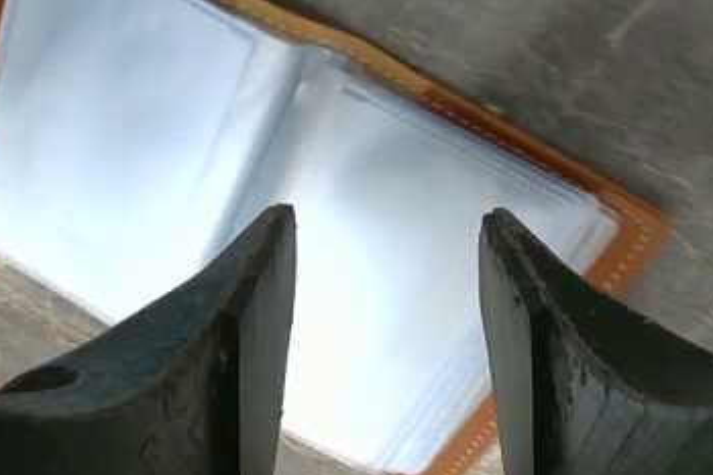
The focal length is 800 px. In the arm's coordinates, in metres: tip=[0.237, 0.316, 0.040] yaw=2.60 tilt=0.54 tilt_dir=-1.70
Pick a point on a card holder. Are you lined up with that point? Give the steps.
Card holder: at (302, 117)
Spot straight below the gripper: (408, 176)
Offset right in the picture ≈ -0.022 m
Offset up in the picture ≈ 0.013 m
Picture right, in the arm's axes = (cos(yaw), sin(yaw)) = (cos(2.60), sin(2.60)) = (-0.857, 0.516)
Picture up, in the arm's axes = (-sin(yaw), cos(yaw)) = (-0.516, -0.857)
Move = offset right · picture right + offset up · picture up = -0.022 · (-0.857, 0.516) + 0.013 · (-0.516, -0.857) = (0.012, -0.022) m
Goal = tip + move = (0.237, 0.316) + (0.012, -0.022) = (0.249, 0.294) m
Length of the move = √(0.012² + (-0.022)²) = 0.025 m
Lined up (within 0.02 m)? 0.025 ≥ 0.02, so no
